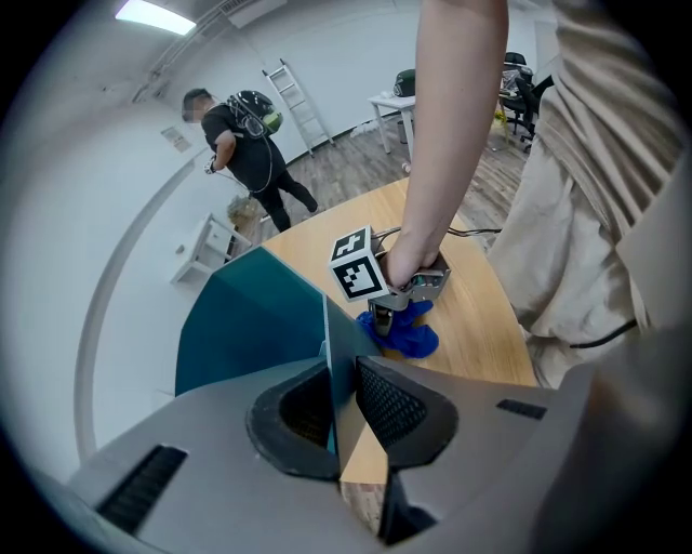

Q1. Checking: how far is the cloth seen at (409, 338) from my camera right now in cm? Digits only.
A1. 27.6

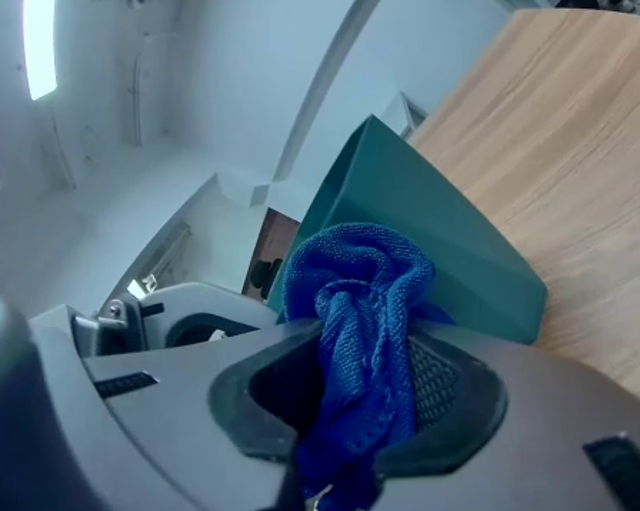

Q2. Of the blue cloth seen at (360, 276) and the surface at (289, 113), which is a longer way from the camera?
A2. surface at (289, 113)

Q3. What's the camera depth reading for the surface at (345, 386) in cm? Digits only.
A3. 8.6

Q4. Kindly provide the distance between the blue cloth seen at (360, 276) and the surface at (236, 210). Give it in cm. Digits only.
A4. 359.3

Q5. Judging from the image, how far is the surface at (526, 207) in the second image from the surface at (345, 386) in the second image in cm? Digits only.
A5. 36.0

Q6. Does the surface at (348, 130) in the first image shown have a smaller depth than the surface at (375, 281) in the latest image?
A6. no

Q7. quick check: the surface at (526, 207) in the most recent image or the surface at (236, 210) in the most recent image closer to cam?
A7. surface at (526, 207) in the most recent image

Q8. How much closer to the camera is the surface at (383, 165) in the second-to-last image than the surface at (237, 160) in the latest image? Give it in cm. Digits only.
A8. 63.0

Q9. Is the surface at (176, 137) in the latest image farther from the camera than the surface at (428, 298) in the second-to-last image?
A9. yes

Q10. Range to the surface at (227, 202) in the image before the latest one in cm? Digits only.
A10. 260.7

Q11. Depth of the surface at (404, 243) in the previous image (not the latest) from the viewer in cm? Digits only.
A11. 19.7

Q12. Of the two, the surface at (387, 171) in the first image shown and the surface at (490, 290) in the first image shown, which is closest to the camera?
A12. surface at (490, 290) in the first image shown

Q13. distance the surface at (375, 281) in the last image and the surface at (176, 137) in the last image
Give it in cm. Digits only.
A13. 347.3

